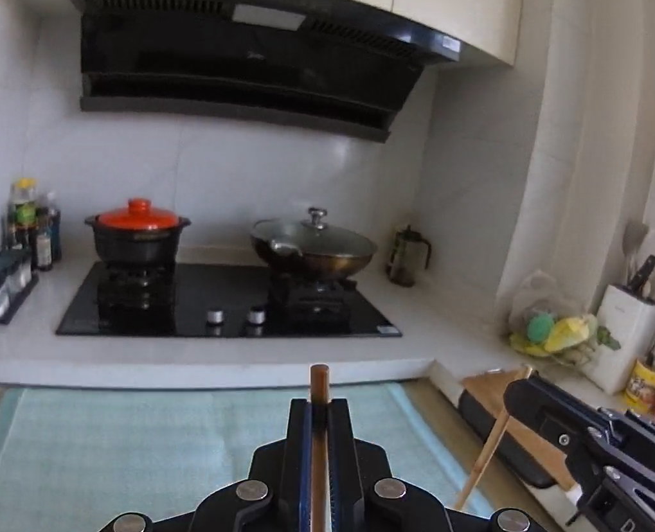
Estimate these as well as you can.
the point at column 466, row 388/the point at column 497, row 259 closer to camera: point at column 466, row 388
the point at column 352, row 150 depth from viewpoint (mm): 1217
true distance the point at column 299, row 17 to the point at column 466, row 388 (mm): 846
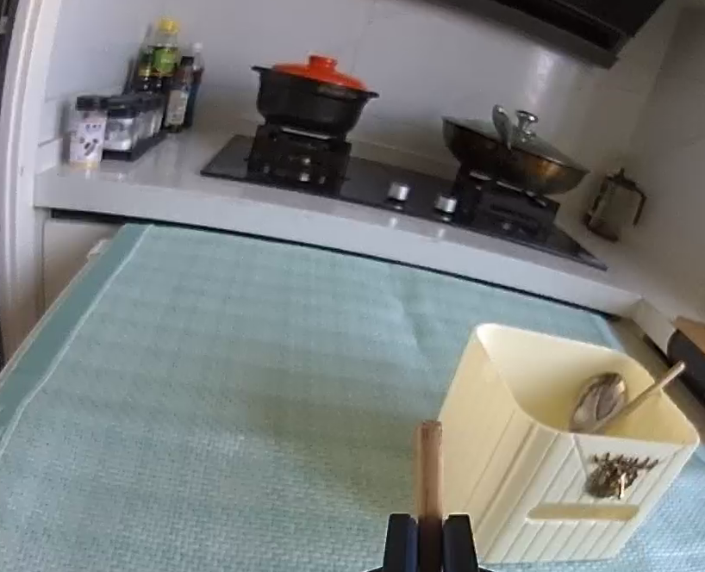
the point at column 502, row 309/the point at column 656, row 277 closer to camera: point at column 502, row 309
the point at column 700, row 528 depth from viewpoint (mm): 399
true distance the point at column 656, row 277 to the point at column 46, row 450 (mm): 1145
